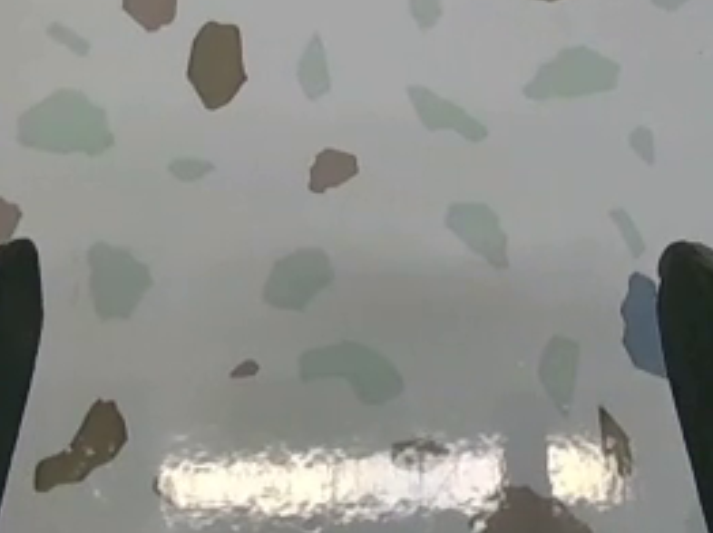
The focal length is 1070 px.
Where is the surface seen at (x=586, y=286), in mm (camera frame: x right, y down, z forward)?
(45, 4, 210)

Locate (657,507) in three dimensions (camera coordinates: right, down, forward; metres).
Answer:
(0.054, 0.043, 0.198)

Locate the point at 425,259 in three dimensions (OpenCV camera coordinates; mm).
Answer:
(14, -2, 210)

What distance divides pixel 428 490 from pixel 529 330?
0.04 metres

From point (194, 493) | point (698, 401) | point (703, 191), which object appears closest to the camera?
point (698, 401)

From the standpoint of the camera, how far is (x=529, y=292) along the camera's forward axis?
209 mm

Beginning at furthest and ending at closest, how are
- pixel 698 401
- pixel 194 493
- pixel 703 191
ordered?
pixel 703 191 → pixel 194 493 → pixel 698 401

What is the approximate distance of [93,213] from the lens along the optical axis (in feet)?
0.69

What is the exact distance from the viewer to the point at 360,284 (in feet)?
0.68

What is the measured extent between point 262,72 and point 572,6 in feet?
0.23

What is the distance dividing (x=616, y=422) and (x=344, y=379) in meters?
0.05

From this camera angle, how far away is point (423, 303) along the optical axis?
8.18 inches

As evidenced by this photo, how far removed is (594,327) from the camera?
0.21 meters

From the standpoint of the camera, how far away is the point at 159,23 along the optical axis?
22.4 cm

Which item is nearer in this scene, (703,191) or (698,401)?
(698,401)

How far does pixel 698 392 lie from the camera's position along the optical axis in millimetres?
134

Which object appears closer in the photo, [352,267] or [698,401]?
[698,401]

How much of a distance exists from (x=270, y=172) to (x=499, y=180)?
4.6 centimetres

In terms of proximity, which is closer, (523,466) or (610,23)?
(523,466)

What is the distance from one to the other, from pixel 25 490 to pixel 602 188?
0.405 feet

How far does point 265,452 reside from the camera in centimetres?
19.8

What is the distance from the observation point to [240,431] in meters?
0.20

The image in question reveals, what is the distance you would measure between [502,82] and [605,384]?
6.5 cm
